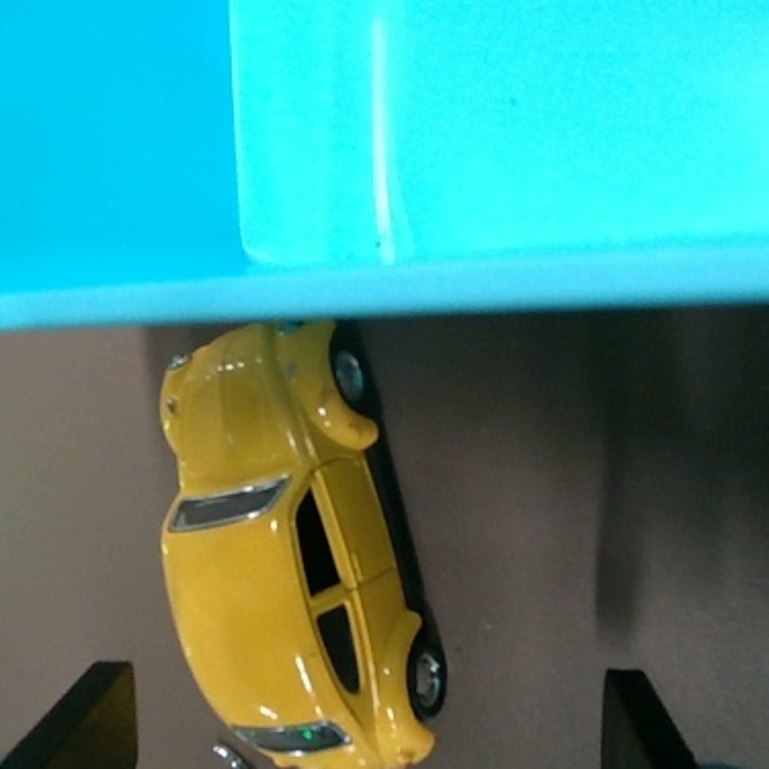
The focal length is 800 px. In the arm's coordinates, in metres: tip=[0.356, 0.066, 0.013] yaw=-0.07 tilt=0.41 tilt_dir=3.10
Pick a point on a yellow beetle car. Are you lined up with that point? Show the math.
Yellow beetle car: pixel (306, 634)
Going straight down, the gripper lands at: (374, 709)
Gap right in the image: about -0.008 m
Gap up in the image: about 0.019 m
Image right, in the arm's axes = (cos(yaw), sin(yaw)) = (cos(-0.07), sin(-0.07)) = (0.998, -0.070)
Image up, in the arm's axes = (-sin(yaw), cos(yaw)) = (0.070, 0.998)
Move = gap right * image right + gap up * image up = -0.008 * (0.998, -0.070) + 0.019 * (0.070, 0.998) = (-0.007, 0.020) m
Target = tip + move = (0.356, 0.066) + (-0.007, 0.020) = (0.349, 0.086) m
Length of the move = sqrt((-0.007)^2 + 0.020^2) = 0.021 m
Lined up (within 0.02 m)? 0.021 >= 0.02, so no
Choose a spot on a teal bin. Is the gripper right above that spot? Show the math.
Teal bin: pixel (97, 117)
Going straight down, the gripper lands at: (374, 709)
Gap right in the image: about -0.049 m
Gap up in the image: about 0.123 m
Image right, in the arm's axes = (cos(yaw), sin(yaw)) = (cos(-0.07), sin(-0.07)) = (0.998, -0.070)
Image up, in the arm's axes = (-sin(yaw), cos(yaw)) = (0.070, 0.998)
Move = gap right * image right + gap up * image up = -0.049 * (0.998, -0.070) + 0.123 * (0.070, 0.998) = (-0.040, 0.126) m
Target = tip + move = (0.356, 0.066) + (-0.040, 0.126) = (0.316, 0.192) m
Length of the move = sqrt((-0.040)^2 + 0.126^2) = 0.132 m
Lined up (within 0.02 m)? 0.132 >= 0.02, so no
